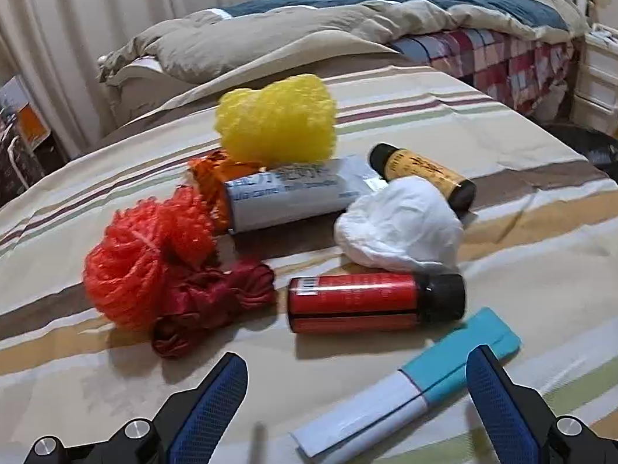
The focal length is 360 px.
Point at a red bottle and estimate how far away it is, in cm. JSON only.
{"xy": [384, 299], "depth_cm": 13.6}
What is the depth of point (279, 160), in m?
0.189
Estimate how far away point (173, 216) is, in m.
0.154
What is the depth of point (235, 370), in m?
0.105
